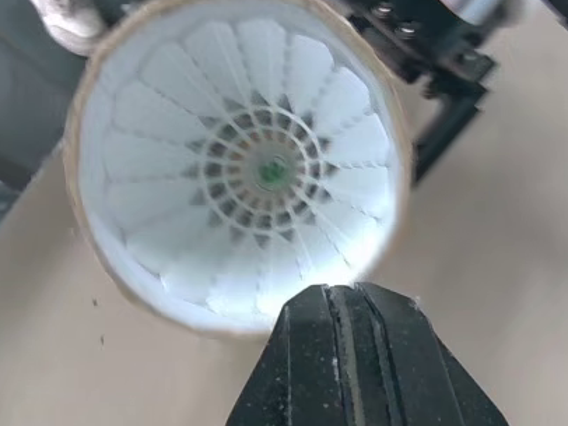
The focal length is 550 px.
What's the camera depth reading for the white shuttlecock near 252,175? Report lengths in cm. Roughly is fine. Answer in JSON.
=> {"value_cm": 14}
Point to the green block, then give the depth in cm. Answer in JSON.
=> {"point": null, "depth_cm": null}
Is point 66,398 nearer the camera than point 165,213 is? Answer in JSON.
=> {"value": false}
